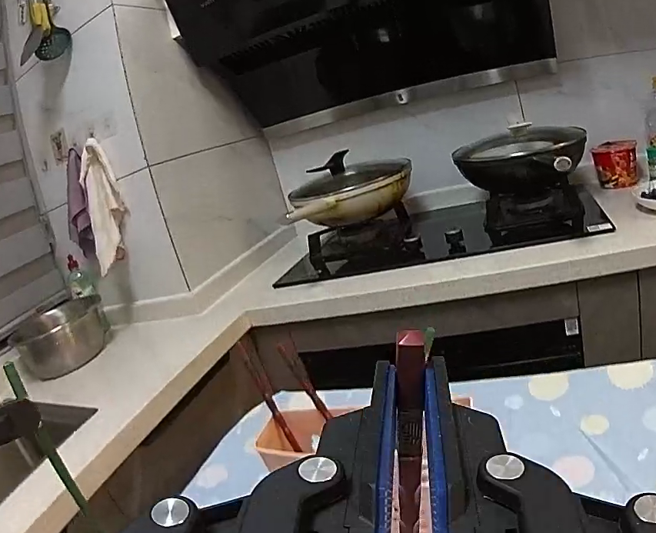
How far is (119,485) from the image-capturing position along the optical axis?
63.5 cm

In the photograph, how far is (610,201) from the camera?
96.1cm

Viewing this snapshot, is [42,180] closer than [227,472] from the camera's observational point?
No

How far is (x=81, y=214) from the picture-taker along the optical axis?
41.36 inches

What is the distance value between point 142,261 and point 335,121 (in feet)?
2.239

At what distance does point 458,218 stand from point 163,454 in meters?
0.884

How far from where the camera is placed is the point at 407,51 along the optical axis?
1.155 m

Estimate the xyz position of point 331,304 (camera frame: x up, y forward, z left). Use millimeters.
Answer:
(-74, 941, -7)

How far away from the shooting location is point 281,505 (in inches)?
2.83

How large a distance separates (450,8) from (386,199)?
51.2 cm

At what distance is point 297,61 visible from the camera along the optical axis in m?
1.226

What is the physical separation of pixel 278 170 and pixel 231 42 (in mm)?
518

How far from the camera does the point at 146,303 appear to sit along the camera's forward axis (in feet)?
3.726

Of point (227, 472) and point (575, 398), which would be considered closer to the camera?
point (575, 398)

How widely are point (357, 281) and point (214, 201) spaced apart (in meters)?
0.473

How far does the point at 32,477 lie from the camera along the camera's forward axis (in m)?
0.571

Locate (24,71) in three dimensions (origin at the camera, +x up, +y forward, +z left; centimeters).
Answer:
(52.3, 106.0, 88.2)

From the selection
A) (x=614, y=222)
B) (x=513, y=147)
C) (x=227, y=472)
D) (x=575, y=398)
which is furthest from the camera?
(x=513, y=147)

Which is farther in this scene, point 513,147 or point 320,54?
point 320,54

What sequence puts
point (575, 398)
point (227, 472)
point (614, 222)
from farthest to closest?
1. point (614, 222)
2. point (227, 472)
3. point (575, 398)

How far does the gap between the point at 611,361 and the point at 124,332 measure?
3.654 feet

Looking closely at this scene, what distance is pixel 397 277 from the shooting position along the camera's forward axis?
3.060ft

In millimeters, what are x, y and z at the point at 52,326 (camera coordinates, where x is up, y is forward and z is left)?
(-154, 1086, 724)
